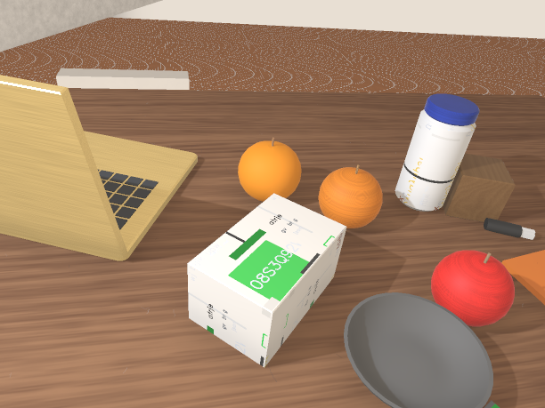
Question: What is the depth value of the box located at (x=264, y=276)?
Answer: 32.9 cm

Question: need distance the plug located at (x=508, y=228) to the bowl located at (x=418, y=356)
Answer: 23.5 cm

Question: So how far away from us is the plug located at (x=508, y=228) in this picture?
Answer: 50.7 cm

